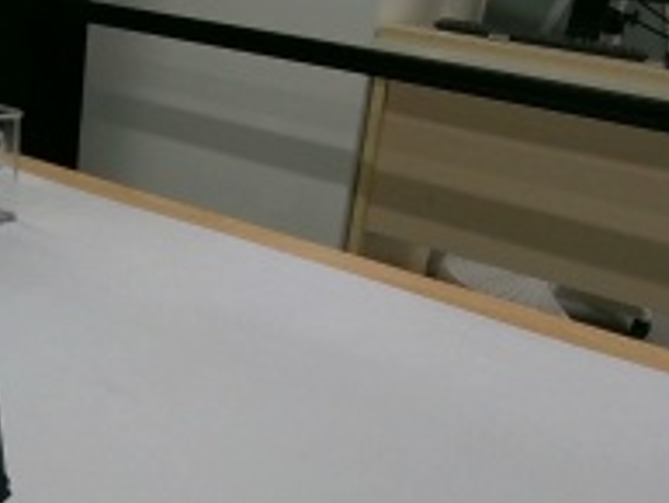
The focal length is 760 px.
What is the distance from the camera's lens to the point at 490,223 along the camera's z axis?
1547 mm

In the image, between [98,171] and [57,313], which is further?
[98,171]

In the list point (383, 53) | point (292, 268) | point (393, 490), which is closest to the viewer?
point (393, 490)

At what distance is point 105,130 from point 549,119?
1052 mm

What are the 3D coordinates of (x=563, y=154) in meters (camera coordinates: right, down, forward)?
(0.426, -0.180, 1.454)

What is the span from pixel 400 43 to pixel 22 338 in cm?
126.8

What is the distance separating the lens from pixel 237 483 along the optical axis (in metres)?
0.28

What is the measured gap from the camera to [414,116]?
155.9cm

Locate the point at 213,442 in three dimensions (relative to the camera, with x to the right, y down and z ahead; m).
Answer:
(-0.049, 0.077, 0.299)

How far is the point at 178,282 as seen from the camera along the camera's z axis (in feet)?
1.47

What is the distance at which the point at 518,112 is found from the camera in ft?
4.82

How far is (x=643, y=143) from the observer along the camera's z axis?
4.566 ft

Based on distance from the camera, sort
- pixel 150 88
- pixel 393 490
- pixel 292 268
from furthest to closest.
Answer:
1. pixel 150 88
2. pixel 292 268
3. pixel 393 490

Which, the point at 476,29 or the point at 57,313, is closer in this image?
the point at 57,313

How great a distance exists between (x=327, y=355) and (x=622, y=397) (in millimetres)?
155

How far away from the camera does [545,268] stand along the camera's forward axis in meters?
1.52

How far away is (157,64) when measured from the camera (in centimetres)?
175.0

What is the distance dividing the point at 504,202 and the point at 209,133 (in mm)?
675

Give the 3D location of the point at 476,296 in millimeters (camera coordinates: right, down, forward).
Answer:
(104, 34, 561)

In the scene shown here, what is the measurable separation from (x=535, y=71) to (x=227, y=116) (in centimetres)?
67.1

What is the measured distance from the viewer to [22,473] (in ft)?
0.85

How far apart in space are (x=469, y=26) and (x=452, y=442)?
1.49 metres
